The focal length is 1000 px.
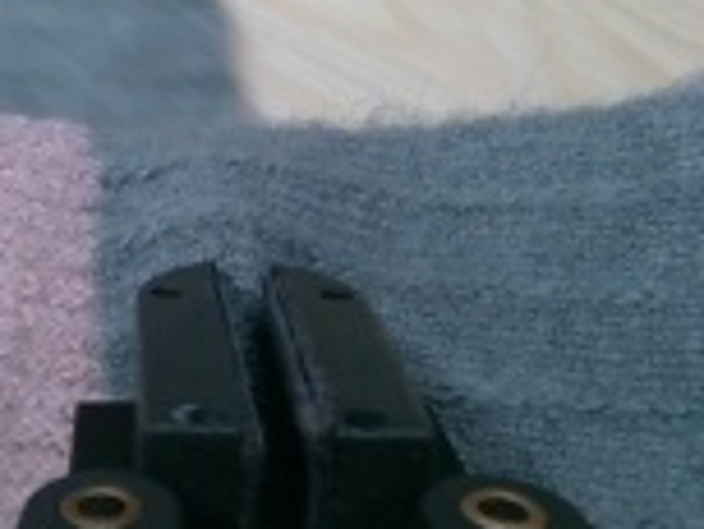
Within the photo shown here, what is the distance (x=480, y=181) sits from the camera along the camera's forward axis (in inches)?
5.33

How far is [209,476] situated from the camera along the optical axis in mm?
72

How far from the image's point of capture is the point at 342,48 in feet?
0.685

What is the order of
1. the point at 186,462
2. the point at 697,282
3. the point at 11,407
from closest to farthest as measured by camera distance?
the point at 186,462, the point at 11,407, the point at 697,282

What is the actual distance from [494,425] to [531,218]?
0.098 ft

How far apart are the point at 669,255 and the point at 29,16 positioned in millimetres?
142

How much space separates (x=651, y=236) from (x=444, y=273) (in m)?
0.023

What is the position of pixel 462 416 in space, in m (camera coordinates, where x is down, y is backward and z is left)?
(0.016, -0.111, -0.011)

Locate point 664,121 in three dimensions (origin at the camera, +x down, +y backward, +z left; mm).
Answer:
(-17, -131, -37)

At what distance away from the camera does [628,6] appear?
0.216 metres

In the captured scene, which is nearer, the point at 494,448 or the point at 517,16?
the point at 494,448

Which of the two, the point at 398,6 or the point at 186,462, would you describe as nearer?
the point at 186,462

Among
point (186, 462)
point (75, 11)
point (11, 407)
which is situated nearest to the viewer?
point (186, 462)

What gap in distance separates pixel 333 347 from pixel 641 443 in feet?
0.131

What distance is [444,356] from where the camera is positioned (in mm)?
116

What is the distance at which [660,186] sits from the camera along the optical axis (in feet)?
0.414

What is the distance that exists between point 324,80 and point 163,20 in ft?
0.117

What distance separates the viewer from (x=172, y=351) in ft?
0.274

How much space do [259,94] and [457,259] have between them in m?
0.089

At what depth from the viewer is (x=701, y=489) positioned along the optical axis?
109 millimetres

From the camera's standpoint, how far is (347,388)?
0.079m

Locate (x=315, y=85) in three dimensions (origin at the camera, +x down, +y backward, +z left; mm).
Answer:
(-36, -204, 8)
